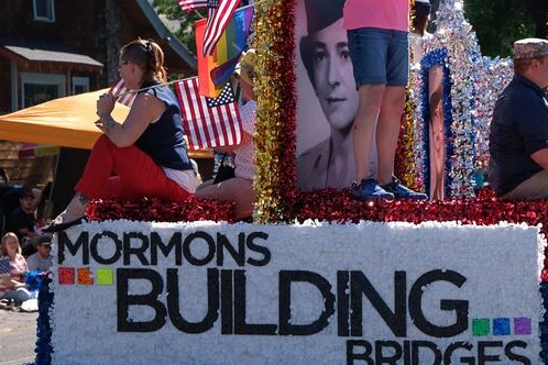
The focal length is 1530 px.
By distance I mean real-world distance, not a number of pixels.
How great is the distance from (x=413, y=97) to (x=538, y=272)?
324 centimetres

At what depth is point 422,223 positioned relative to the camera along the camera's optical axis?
323 inches

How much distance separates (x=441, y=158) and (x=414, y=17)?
1112 mm

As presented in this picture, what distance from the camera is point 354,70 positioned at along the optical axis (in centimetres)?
910

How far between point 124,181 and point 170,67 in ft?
113

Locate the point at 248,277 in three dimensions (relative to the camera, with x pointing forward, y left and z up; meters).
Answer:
(8.50, 0.14, -0.53)

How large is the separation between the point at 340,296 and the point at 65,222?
5.52ft

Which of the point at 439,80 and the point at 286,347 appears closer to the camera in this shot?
the point at 286,347

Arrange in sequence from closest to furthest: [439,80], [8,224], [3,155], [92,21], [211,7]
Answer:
[211,7] → [439,80] → [8,224] → [3,155] → [92,21]

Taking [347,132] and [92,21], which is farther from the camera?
[92,21]

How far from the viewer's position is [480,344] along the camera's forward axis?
26.1 ft

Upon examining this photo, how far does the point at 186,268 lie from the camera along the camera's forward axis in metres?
8.61

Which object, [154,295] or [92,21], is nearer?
[154,295]

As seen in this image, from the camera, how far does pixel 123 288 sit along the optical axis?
28.6 ft

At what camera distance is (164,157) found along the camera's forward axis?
29.8 feet

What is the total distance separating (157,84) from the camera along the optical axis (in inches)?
358

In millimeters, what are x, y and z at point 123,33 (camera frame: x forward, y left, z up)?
(40674, 3947, 3927)

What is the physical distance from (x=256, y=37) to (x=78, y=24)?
101 ft

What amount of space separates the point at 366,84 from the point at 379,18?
40 centimetres

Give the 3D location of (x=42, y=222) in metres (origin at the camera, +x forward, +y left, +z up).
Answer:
(26.76, 3.99, -0.69)

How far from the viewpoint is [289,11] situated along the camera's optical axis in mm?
9075

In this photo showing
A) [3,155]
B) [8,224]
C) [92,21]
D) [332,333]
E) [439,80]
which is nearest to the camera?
[332,333]

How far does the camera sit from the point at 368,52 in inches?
356
